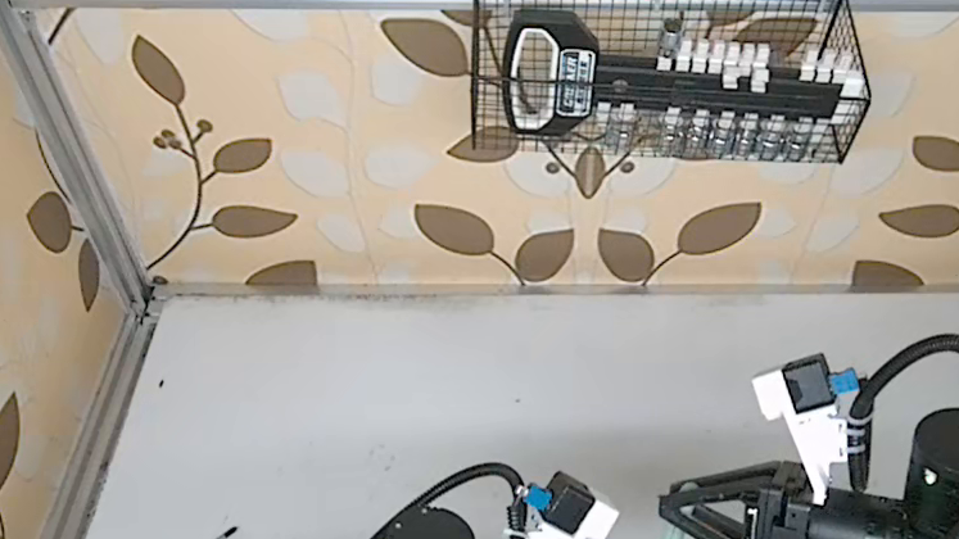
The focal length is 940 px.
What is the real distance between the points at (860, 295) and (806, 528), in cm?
71.0
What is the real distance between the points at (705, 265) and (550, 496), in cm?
67.1
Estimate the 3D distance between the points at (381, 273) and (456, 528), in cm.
70.5
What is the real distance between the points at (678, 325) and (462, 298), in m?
0.28
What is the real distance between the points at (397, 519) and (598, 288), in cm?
71.5
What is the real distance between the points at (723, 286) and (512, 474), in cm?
64.9
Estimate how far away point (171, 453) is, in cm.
107.8
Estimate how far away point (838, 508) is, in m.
0.60
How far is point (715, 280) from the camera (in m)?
1.25
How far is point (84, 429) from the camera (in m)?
1.15
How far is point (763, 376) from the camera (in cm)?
61.3
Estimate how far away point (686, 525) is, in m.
0.65
